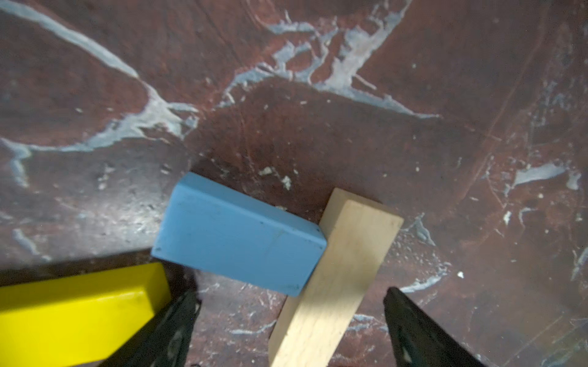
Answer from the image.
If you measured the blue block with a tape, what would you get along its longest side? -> Approx. 60 mm
